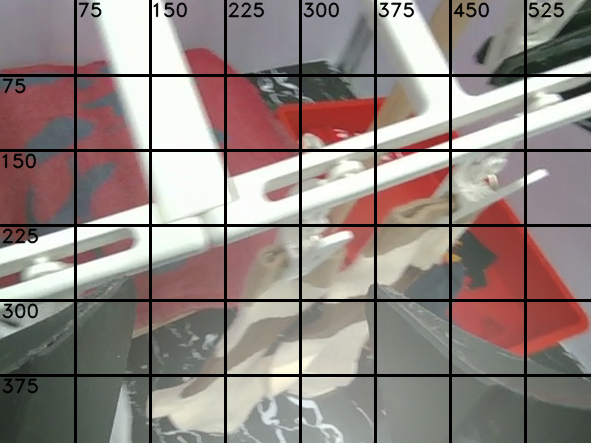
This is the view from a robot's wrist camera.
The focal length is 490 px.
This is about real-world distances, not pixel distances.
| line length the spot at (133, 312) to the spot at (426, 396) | 0.09 m. |
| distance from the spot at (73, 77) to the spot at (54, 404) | 0.53 m. |
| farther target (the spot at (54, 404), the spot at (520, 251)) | The spot at (520, 251). |
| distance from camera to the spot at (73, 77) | 0.54 m. |
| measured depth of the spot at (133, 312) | 0.14 m. |
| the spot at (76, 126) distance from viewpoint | 0.48 m. |
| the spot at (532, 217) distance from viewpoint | 0.76 m. |
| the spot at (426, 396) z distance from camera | 0.10 m. |
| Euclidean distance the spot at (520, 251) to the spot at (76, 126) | 0.61 m. |
